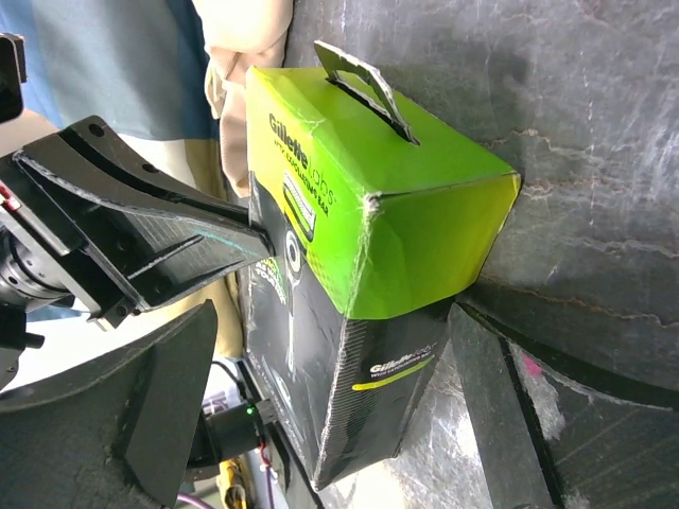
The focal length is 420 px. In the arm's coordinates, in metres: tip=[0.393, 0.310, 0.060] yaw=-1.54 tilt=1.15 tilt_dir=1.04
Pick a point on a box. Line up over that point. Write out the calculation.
Box: pixel (380, 206)
Spot straight below the gripper: (332, 313)
Gap right in the picture ≈ 0.036 m
Gap up in the picture ≈ 0.048 m
Picture right, in the arm's axes = (cos(yaw), sin(yaw)) = (cos(-1.54), sin(-1.54)) = (0.031, -1.000)
Picture up, in the arm's axes = (-sin(yaw), cos(yaw)) = (1.000, 0.031)
Move = gap right * picture right + gap up * picture up = 0.036 * (0.031, -1.000) + 0.048 * (1.000, 0.031) = (0.049, -0.035) m
New position = tip + move = (0.393, 0.310) + (0.049, -0.035) = (0.442, 0.275) m
Distance to move = sqrt(0.049^2 + (-0.035)^2) = 0.060 m
Lined up before moving (within 0.02 m)? 0.060 >= 0.02, so no
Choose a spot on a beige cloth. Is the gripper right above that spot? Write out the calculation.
Beige cloth: pixel (246, 32)
Spot straight below the gripper: (332, 313)
Gap right in the picture ≈ -0.132 m
Gap up in the picture ≈ 0.108 m
Picture right, in the arm's axes = (cos(yaw), sin(yaw)) = (cos(-1.54), sin(-1.54)) = (0.031, -1.000)
Picture up, in the arm's axes = (-sin(yaw), cos(yaw)) = (1.000, 0.031)
Move = gap right * picture right + gap up * picture up = -0.132 * (0.031, -1.000) + 0.108 * (1.000, 0.031) = (0.104, 0.135) m
New position = tip + move = (0.393, 0.310) + (0.104, 0.135) = (0.497, 0.445) m
Distance to move = sqrt(0.104^2 + 0.135^2) = 0.170 m
Lined up (within 0.02 m)? 0.170 >= 0.02, so no
